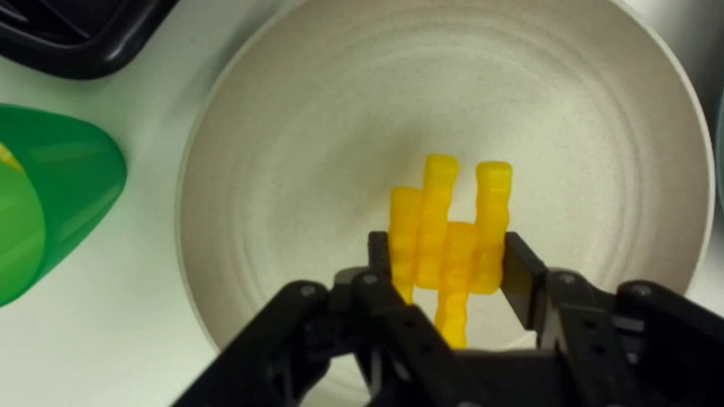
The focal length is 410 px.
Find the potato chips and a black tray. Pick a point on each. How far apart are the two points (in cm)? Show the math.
Potato chips: at (435, 237), depth: about 15.9 cm
Black tray: at (93, 59), depth: about 17.6 cm
Difference across the image: about 16.0 cm
Depth difference = 17.6 - 15.9 = 1.7 cm
Distance = sqrt(difference across the image^2 + depth difference^2) = sqrt(16.0^2 + 1.7^2) = 16.1 cm
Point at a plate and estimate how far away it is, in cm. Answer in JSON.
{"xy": [317, 142], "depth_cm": 20.9}
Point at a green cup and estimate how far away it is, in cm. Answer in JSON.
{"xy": [82, 170], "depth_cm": 16.6}
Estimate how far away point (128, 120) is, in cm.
21.0
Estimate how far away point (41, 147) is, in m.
0.150
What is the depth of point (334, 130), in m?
0.208
